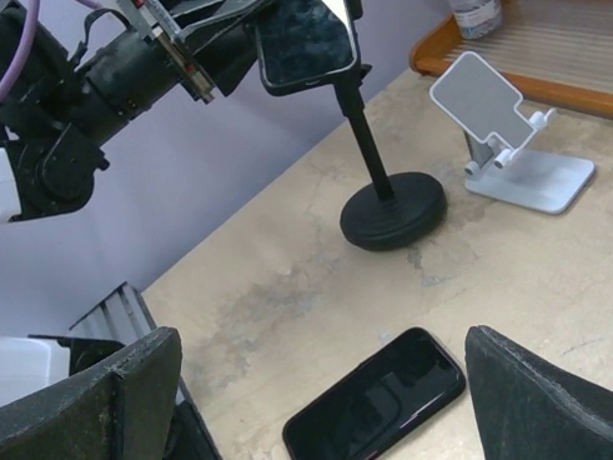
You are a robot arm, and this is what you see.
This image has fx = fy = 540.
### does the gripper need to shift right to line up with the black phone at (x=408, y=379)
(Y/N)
Y

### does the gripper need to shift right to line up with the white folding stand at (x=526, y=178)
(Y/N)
Y

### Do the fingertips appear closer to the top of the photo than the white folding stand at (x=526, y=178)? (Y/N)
N

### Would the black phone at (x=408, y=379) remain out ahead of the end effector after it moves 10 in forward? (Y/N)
N

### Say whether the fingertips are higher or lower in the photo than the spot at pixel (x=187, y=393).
higher

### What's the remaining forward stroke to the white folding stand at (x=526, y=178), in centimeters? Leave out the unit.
31.7

